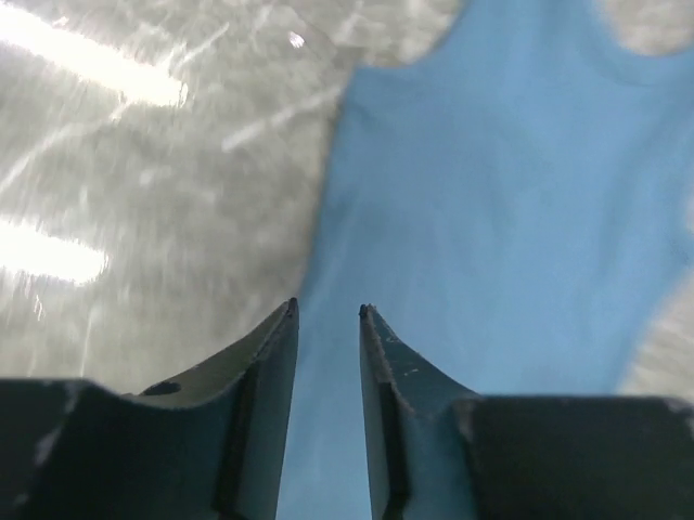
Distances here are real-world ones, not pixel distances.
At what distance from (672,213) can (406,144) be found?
0.278 metres

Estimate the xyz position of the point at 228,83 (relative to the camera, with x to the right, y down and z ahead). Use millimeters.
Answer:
(-58, -88, 209)

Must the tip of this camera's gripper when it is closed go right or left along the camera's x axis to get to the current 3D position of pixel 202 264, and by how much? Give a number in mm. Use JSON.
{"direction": "left", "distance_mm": 71}

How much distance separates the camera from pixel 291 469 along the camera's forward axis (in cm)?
29.1

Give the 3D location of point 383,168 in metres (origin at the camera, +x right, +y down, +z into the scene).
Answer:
(0.023, -0.056, 0.253)

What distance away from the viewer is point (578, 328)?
364 millimetres

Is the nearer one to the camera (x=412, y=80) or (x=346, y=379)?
(x=412, y=80)

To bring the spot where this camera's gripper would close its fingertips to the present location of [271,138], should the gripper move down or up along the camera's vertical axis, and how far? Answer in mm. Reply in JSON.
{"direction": "up", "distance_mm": 84}

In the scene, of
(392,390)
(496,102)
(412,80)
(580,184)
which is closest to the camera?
(392,390)

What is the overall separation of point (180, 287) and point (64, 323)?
0.189 feet

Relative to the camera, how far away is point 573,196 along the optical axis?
0.317m

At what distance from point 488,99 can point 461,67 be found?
2.8cm

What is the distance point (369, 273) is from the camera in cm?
26.9

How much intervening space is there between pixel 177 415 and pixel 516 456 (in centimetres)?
3.3

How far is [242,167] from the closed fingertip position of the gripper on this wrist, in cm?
11.1

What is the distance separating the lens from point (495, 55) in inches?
10.19

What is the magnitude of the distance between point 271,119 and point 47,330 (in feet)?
0.510

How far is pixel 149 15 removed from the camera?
18.9 centimetres

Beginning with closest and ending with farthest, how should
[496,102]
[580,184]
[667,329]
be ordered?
[496,102] < [580,184] < [667,329]

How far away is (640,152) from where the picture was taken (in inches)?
13.06

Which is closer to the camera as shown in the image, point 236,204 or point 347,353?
point 236,204

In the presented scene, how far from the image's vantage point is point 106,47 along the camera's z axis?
0.186 meters

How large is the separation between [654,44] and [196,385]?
385 millimetres

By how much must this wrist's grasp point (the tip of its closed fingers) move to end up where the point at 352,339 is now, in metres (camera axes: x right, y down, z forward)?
(0.011, 0.033, 0.130)

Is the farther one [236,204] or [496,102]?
[496,102]

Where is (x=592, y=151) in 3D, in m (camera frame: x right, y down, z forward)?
(0.183, -0.083, 0.312)

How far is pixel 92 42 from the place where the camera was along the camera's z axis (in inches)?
7.24
